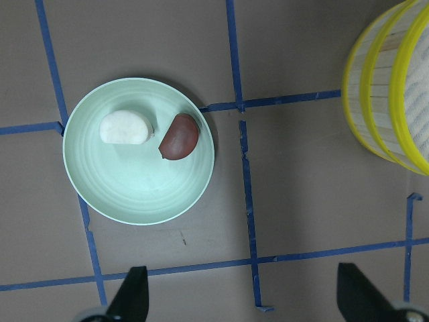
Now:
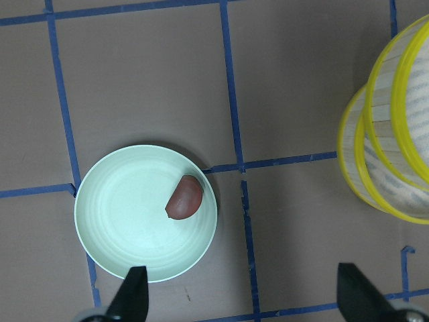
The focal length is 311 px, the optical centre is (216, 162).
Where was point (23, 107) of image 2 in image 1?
[2, 36]
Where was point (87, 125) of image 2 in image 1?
[72, 56]
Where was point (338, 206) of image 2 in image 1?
[343, 150]
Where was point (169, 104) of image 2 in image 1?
[161, 34]
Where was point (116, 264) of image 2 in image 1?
[110, 206]
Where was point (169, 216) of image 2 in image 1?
[163, 156]
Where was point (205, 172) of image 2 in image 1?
[202, 110]
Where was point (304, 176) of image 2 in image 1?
[309, 116]
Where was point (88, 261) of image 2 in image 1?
[80, 203]
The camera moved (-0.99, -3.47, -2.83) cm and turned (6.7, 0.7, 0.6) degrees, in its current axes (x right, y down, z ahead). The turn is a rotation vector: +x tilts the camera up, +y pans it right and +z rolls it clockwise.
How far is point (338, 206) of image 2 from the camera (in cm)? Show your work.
Same point in image 1: (343, 150)
Lens distortion: small
With the camera's turn undone = (343, 150) rotated by (-6.7, -0.7, -0.6) degrees = (339, 185)
Shift in y = 185 - 206 = -21 px
Pixels from centre = 185 - 162 = 23 px
Depth = (focal length × move down - pixels from centre × move ahead) / shift = (311 × (-3.47) - 23 × (-2.83)) / (-21) = (-1079.17 - (-65.09)) / (-21) = -1014.08 / (-21) = 48.3 cm
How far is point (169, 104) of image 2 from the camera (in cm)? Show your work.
Same point in image 1: (161, 34)
Lens distortion: small
With the camera's turn undone = (161, 34) rotated by (-6.7, -0.7, -0.6) degrees = (158, 75)
Shift in y = 75 - 104 = -29 px
Pixels from centre = 75 - 162 = -87 px
Depth = (focal length × move down - pixels from centre × move ahead) / shift = (311 × (-3.47) - (-87) × (-2.83)) / (-29) = (-1079.17 - 246.21) / (-29) = -1325.38 / (-29) = 45.7 cm
